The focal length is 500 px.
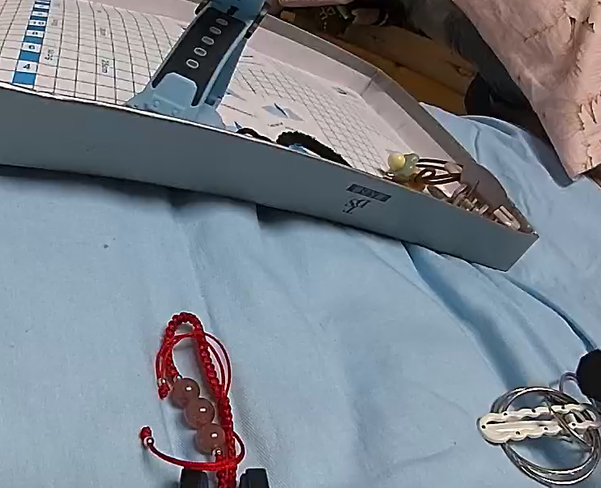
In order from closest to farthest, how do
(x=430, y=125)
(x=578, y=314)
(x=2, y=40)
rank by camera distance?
(x=2, y=40), (x=578, y=314), (x=430, y=125)

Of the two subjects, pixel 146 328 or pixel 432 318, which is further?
pixel 432 318

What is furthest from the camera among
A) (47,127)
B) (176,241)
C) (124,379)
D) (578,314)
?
(578,314)

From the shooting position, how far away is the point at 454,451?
0.139m

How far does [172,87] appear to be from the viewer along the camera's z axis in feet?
0.563

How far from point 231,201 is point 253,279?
0.045 meters

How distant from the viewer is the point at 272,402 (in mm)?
127

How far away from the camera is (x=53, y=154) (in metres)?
0.152

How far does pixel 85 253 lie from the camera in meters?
0.141

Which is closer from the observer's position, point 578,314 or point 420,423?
point 420,423

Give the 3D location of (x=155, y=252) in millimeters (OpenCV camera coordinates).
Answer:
(-46, 2, 158)

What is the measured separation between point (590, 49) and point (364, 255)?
0.460m

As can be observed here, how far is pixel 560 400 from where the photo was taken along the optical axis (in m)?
0.168

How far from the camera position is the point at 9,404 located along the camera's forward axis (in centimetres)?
9.2

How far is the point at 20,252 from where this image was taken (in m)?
0.129

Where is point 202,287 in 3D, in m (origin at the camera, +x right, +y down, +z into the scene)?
(-0.031, 0.014, 0.155)

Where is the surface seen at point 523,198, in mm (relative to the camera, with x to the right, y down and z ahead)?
(184, -45, 385)

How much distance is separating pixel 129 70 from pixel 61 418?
191 millimetres

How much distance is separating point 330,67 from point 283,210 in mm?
267

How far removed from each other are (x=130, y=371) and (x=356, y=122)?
0.289 m

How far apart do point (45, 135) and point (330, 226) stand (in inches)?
5.03

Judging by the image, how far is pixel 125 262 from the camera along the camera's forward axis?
0.481 feet
